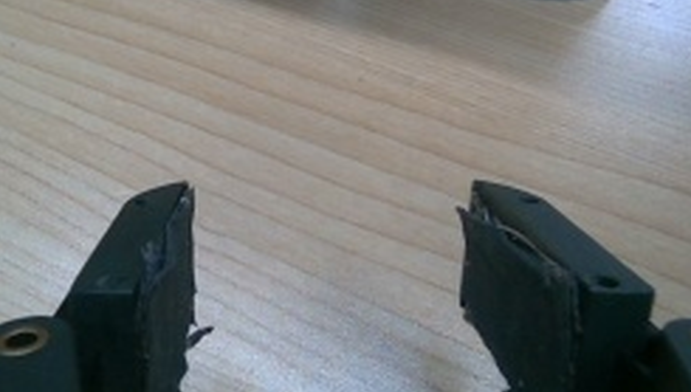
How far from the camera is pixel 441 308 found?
13.3cm

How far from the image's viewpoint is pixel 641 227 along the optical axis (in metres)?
0.147

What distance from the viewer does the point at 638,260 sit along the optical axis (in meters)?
0.141

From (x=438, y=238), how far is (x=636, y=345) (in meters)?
0.070

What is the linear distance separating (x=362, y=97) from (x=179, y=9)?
71 mm

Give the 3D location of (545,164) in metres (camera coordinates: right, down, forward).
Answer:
(0.049, -0.008, 0.157)

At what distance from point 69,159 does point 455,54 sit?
11.2cm

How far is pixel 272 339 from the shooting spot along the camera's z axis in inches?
5.02

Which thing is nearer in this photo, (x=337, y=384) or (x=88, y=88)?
(x=337, y=384)

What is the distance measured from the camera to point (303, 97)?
0.559 ft

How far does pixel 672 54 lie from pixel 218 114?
0.419 ft

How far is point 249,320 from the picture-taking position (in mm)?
130

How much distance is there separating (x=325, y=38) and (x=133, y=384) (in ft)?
0.450

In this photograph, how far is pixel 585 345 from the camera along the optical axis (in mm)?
74

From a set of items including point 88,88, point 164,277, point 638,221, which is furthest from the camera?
point 88,88

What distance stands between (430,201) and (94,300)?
0.320 feet

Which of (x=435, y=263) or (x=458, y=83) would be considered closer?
(x=435, y=263)

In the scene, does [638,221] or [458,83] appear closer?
[638,221]

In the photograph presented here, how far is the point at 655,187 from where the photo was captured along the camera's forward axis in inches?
6.03

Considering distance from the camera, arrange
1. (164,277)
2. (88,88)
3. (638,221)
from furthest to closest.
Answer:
1. (88,88)
2. (638,221)
3. (164,277)

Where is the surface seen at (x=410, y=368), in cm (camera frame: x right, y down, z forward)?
(1.3, 3.5, 12.5)

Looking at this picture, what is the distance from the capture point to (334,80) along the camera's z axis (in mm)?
174

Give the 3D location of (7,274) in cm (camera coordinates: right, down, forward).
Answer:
(-7.9, 1.9, 13.5)
